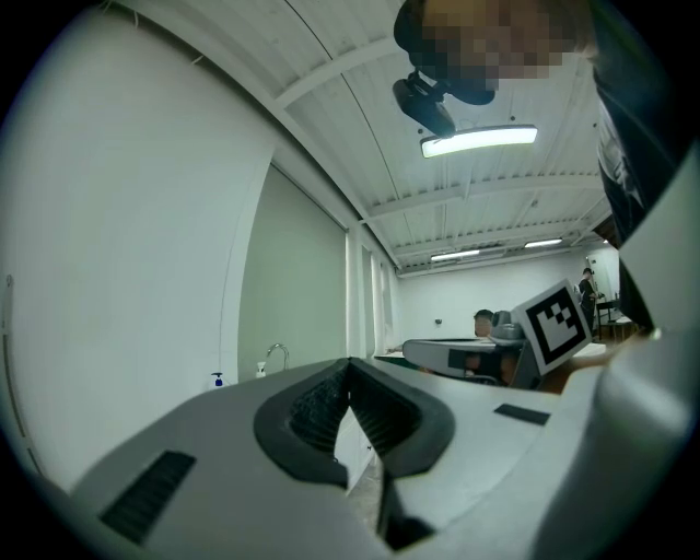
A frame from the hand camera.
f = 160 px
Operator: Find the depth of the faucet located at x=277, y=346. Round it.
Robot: approximately 0.9m
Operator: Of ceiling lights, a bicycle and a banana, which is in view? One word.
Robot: Lights
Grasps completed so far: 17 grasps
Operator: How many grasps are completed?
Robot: 17 grasps
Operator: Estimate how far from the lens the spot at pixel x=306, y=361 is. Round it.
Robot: approximately 1.4m
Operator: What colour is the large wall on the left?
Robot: The wall on the left is white.
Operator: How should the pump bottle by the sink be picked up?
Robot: Upright, gripping the body, not the pump.
